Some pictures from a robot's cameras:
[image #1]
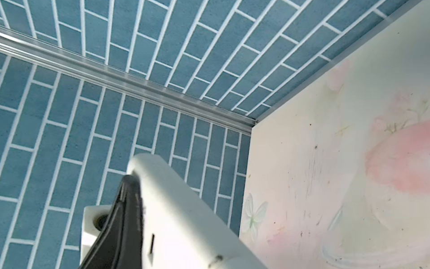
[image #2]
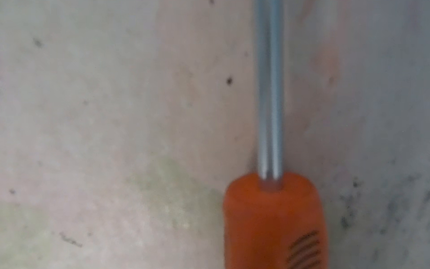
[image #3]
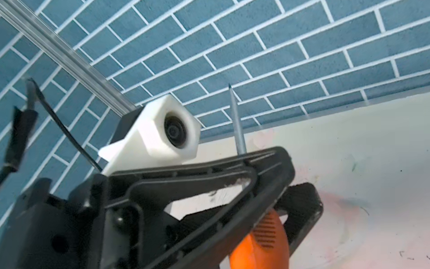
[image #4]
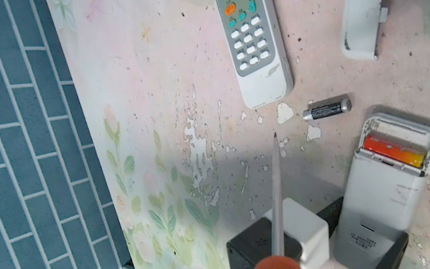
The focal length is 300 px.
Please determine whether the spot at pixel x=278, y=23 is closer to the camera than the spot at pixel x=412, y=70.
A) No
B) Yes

A

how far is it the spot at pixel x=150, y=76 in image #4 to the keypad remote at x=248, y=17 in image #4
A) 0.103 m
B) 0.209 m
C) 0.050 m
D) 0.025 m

B

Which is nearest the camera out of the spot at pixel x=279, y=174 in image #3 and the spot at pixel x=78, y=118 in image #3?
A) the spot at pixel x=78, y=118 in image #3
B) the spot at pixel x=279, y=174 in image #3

B

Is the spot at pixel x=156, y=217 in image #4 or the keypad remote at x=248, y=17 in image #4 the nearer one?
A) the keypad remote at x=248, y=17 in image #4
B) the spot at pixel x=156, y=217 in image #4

A

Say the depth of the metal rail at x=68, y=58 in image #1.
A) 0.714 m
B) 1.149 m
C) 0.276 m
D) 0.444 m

A

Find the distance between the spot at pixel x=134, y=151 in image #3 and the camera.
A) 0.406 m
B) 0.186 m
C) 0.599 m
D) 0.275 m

B

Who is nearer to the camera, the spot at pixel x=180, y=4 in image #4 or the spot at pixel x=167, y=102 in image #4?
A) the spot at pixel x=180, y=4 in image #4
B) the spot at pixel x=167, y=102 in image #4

A

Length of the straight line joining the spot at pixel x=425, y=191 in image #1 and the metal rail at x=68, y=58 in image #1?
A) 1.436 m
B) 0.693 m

B

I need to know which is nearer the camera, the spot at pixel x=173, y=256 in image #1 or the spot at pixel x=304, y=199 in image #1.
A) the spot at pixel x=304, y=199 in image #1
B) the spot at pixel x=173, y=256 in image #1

B

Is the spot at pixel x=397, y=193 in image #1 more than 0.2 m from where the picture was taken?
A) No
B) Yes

B

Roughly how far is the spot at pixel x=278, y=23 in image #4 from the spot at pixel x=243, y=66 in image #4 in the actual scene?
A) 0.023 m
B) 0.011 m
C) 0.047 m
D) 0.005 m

C

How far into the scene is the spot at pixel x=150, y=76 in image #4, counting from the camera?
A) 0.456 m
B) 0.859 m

A

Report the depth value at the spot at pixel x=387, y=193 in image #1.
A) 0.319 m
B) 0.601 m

A

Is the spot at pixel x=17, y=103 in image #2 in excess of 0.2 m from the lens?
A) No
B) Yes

A

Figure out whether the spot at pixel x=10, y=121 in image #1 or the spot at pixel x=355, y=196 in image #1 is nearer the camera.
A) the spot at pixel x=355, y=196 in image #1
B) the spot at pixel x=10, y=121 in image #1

A

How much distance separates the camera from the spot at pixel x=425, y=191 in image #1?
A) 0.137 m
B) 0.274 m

B

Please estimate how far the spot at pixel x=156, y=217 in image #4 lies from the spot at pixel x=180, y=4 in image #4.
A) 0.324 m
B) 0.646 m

A

